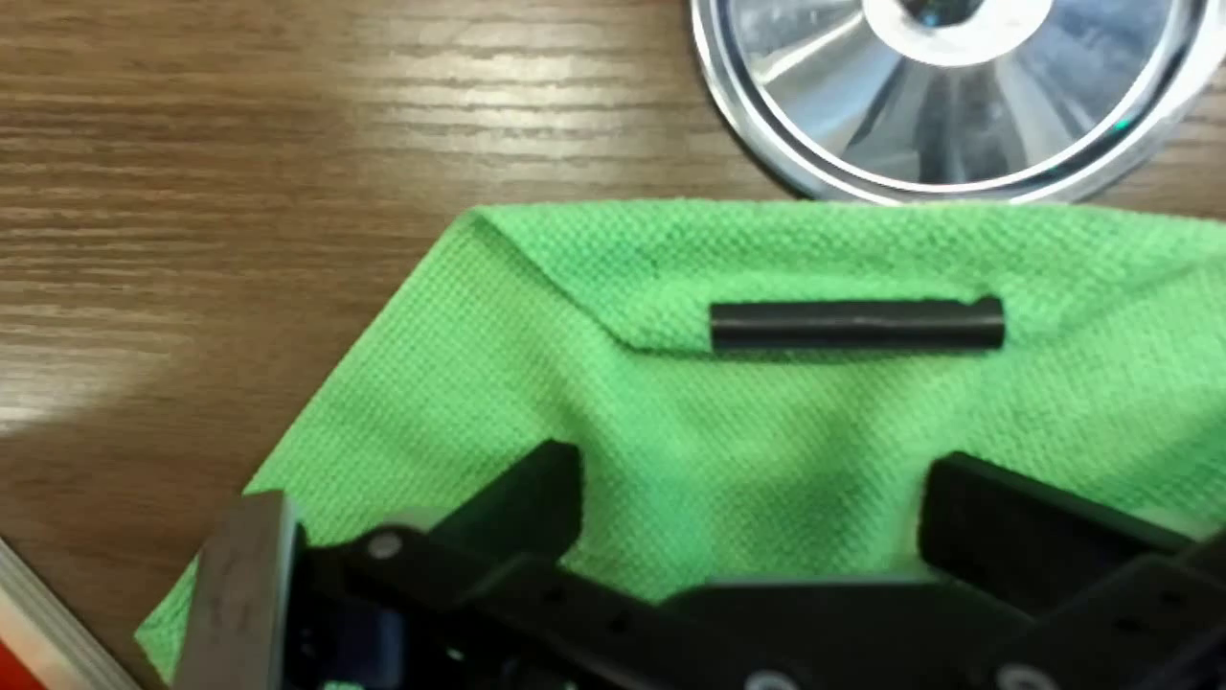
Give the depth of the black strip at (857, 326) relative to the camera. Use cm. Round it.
Its depth is about 14 centimeters.

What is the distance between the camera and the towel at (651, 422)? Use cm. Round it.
Roughly 15 centimeters from the viewpoint.

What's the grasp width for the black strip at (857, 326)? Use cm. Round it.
The black strip at (857, 326): about 1 centimeter.

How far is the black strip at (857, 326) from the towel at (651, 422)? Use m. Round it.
0.05 meters

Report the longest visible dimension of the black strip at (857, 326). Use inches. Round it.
Best guess, 2 inches.

